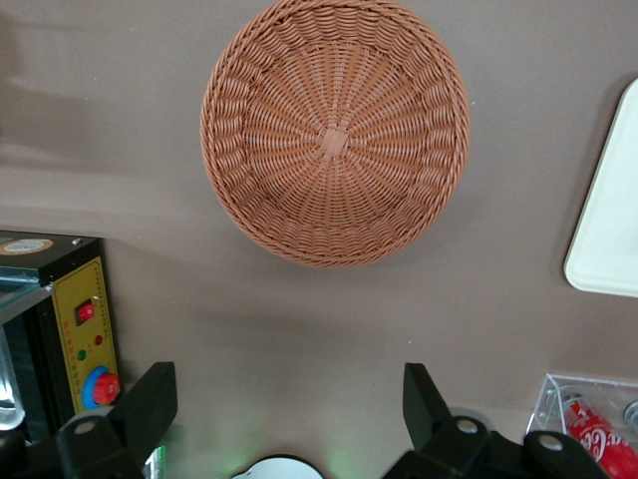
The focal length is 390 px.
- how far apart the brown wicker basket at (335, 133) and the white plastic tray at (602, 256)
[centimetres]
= 37.7
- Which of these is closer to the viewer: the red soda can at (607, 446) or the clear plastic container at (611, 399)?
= red soda can
